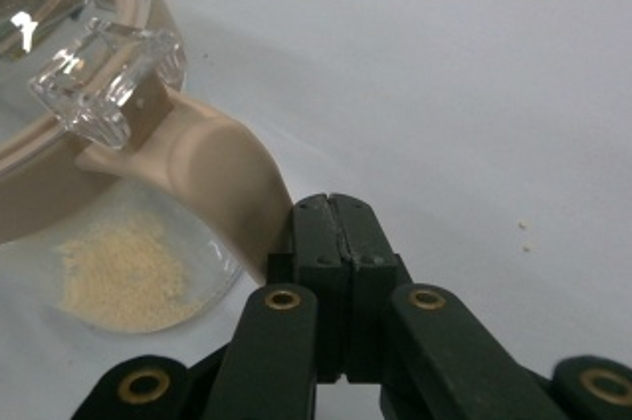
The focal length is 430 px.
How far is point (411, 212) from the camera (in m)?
0.156
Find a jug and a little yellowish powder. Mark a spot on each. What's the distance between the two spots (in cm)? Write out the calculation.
Jug: pixel (98, 189), depth ≈ 8.4 cm
Little yellowish powder: pixel (123, 274), depth ≈ 16.4 cm
Gap in the image plane ≈ 3.9 cm
Depth gap = 16.4 - 8.4 = 8.0 cm
Straight-line distance = sqrt(gap in the image plane^2 + depth gap^2) = sqrt(3.9^2 + 8.0^2) = 8.9 cm
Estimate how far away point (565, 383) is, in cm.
5.4
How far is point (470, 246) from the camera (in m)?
0.146
